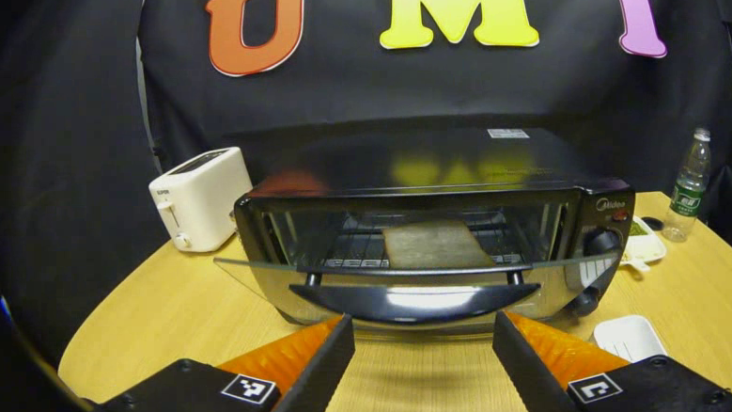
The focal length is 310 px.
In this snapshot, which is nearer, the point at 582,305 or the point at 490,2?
the point at 582,305

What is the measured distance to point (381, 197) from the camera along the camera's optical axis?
0.196 m

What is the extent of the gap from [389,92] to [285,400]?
563 millimetres

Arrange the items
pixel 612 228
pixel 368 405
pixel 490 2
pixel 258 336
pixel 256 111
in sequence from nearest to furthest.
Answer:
1. pixel 612 228
2. pixel 368 405
3. pixel 258 336
4. pixel 490 2
5. pixel 256 111

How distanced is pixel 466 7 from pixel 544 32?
16.5 cm

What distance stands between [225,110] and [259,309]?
0.520 meters

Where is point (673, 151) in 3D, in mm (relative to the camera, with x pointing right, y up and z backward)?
(721, 139, -418)

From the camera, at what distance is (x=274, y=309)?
1.147ft

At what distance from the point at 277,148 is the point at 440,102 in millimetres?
363

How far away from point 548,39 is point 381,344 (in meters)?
0.638

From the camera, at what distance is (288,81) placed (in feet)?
1.860

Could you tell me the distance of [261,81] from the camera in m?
0.578

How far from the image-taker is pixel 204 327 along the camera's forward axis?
321 millimetres

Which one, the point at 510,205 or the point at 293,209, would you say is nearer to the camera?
the point at 510,205

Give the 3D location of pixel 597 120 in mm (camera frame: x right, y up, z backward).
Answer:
(469, 200, -460)

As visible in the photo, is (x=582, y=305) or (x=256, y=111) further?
(x=256, y=111)

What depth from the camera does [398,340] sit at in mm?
284

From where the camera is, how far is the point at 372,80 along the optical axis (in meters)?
0.533

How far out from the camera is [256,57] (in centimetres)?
55.9

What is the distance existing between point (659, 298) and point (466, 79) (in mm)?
521

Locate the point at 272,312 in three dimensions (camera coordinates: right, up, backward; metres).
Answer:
(-0.122, -0.150, -0.344)

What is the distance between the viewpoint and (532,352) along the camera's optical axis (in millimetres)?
93

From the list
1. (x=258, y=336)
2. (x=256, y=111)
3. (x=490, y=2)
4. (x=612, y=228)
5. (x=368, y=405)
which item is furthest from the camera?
(x=256, y=111)
